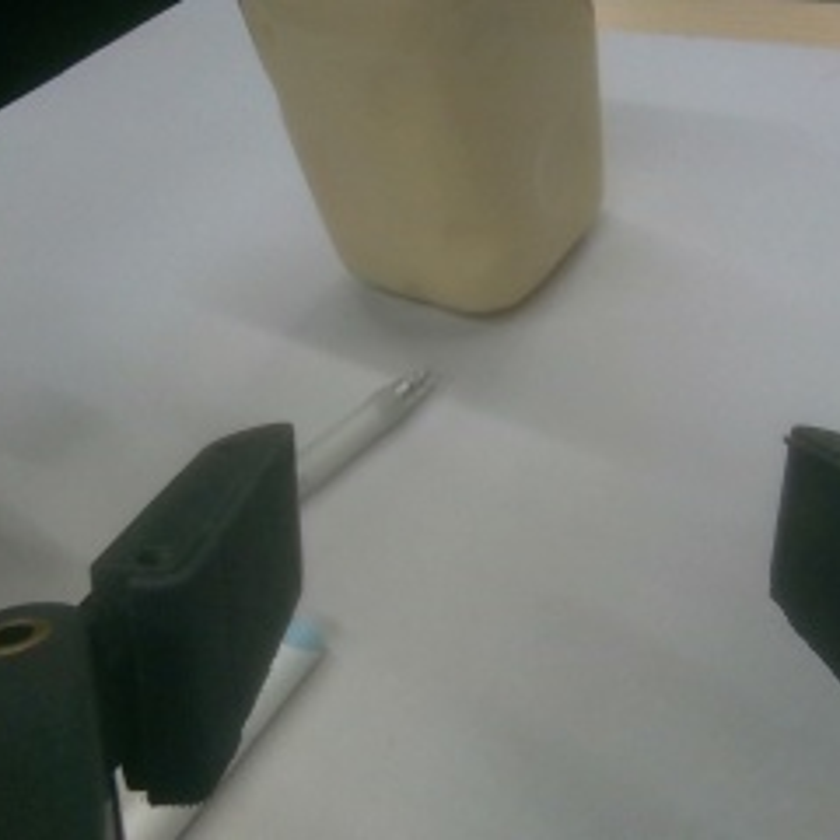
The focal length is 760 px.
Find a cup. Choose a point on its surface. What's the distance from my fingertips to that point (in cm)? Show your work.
Where the fingertips would meet: at (528, 464), depth ≈ 11.2 cm
Cup: at (442, 145), depth ≈ 21.0 cm
Forward = object depth - fingertip depth = 21.0 - 11.2 = 9.8 cm
Right of the fingertips ≈ -1.6 cm
Down from the fingertips ≈ -8.3 cm
Distance = √(forward² + right² + down²) = √(9.8² + (-1.6)² + (-8.3)²) = 12.9 cm
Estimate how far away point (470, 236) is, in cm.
23.4
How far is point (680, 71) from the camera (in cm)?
35.7
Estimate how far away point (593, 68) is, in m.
0.24
